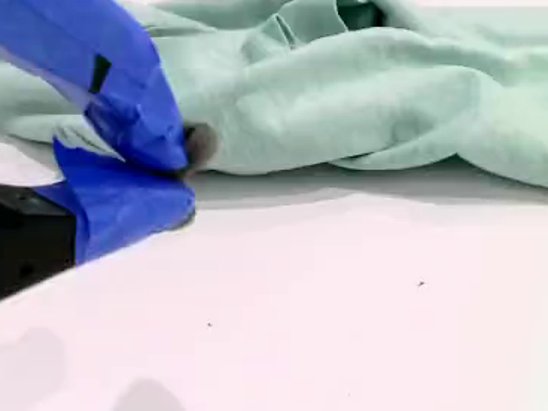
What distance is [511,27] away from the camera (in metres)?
0.077

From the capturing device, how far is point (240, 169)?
0.069 metres

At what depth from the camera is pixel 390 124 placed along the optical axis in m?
0.068

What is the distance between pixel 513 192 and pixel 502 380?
2.3cm

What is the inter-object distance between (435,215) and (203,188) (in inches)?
1.03

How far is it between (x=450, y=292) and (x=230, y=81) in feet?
0.117

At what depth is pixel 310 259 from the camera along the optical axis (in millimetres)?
58

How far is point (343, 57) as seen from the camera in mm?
73

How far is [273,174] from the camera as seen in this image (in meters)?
0.070

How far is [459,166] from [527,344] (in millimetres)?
24

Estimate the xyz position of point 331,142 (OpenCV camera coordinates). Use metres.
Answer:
(0.006, -0.007, 0.067)

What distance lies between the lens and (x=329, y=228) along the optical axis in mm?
61

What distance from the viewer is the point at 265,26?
0.087 m

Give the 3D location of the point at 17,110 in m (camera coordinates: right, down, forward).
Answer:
(-0.034, -0.013, 0.076)

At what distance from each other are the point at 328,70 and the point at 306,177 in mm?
14

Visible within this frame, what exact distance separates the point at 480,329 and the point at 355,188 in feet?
0.071

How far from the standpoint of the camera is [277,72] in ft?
0.234

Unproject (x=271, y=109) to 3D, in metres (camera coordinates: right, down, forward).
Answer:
(0.000, -0.011, 0.069)
